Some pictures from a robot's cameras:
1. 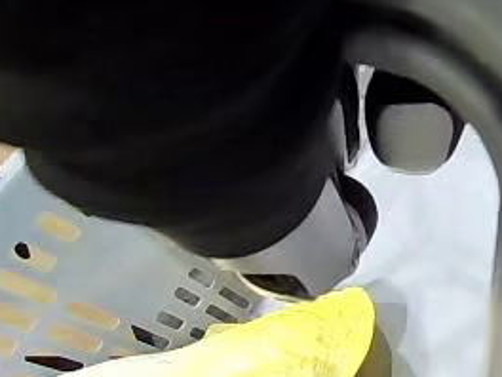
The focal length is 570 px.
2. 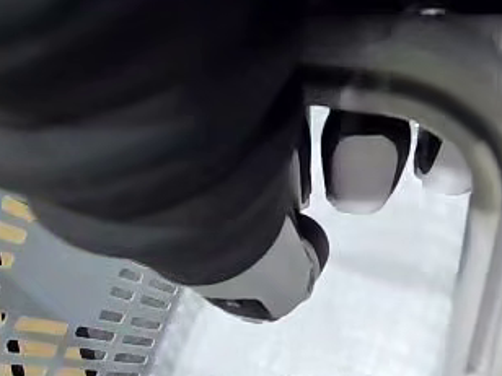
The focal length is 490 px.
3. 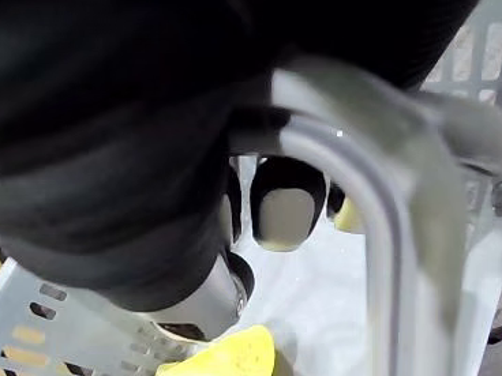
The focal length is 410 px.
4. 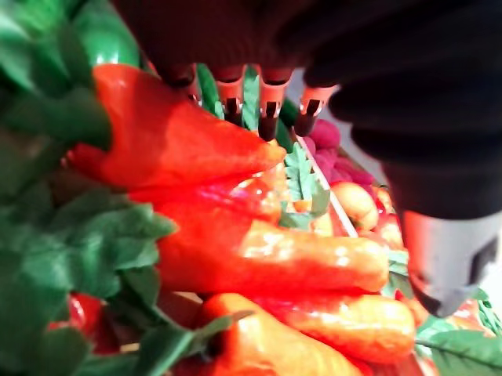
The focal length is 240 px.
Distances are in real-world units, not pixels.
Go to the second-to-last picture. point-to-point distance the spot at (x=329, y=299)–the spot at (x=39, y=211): 29.9 centimeters
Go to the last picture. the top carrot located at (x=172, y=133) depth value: 9.5 centimeters
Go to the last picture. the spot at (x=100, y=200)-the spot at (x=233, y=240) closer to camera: the spot at (x=100, y=200)
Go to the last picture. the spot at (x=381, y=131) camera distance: 6.1 centimeters
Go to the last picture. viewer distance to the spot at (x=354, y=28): 4.9 centimeters
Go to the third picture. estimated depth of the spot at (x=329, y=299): 32.5 centimeters
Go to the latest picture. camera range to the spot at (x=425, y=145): 5.7 centimeters
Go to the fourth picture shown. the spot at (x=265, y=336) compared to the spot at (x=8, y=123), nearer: the spot at (x=8, y=123)
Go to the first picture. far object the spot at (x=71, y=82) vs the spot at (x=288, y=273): the spot at (x=288, y=273)
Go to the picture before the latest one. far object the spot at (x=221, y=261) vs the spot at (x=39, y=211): the spot at (x=221, y=261)
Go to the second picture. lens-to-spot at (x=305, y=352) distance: 34.3 centimeters
